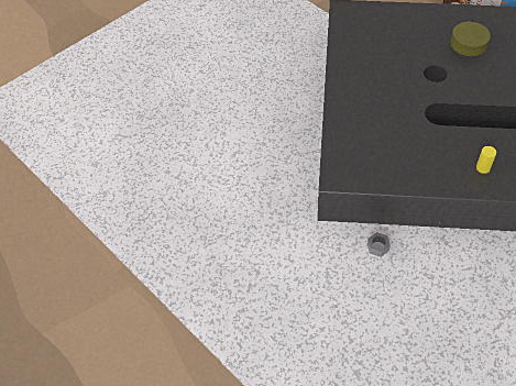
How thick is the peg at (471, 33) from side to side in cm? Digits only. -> 3
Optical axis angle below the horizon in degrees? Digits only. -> 54
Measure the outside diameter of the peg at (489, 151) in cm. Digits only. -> 1
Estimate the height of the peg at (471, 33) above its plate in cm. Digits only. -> 1
